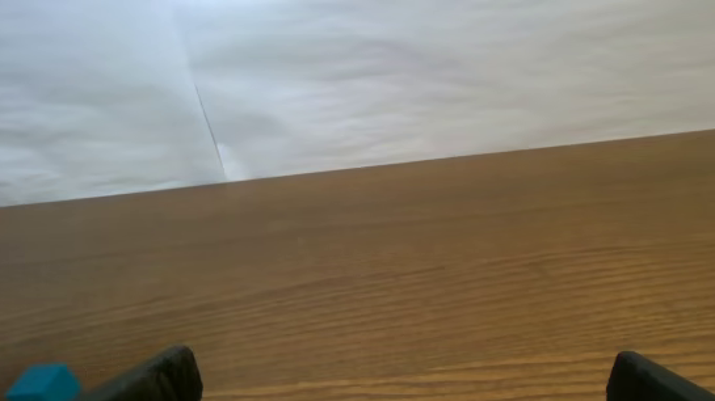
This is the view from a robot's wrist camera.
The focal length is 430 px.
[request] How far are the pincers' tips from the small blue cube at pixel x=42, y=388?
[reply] It measures 32.9 centimetres.
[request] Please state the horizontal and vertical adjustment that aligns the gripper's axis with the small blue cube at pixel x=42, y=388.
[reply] You'd move 25.4 centimetres to the left and 15.9 centimetres down.
